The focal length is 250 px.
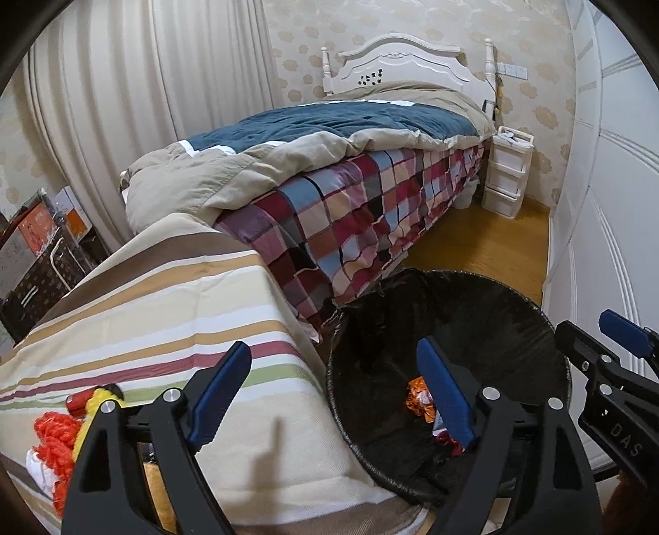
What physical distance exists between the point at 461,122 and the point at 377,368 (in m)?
1.137

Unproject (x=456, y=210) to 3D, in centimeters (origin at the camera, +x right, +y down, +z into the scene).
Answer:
(81.4, -43.3, 145.9)

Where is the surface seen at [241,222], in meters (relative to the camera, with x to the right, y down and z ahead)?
(-0.140, -0.086, 0.374)

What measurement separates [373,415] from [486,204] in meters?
1.673

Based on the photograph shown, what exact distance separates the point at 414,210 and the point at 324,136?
1.450ft

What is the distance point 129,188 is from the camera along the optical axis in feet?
1.797

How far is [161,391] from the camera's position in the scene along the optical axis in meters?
0.143

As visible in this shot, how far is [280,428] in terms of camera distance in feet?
0.409

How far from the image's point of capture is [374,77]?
5.304ft

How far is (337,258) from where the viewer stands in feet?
1.825

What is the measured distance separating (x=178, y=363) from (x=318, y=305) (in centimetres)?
41.0

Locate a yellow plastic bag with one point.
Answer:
(101, 401)

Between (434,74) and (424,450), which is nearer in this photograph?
(424,450)

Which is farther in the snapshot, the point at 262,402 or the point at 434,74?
the point at 434,74

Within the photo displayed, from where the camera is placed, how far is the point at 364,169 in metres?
0.540

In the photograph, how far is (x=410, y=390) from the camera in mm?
290

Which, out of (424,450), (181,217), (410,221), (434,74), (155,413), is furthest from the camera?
(434,74)

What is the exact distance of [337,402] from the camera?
20.3 cm
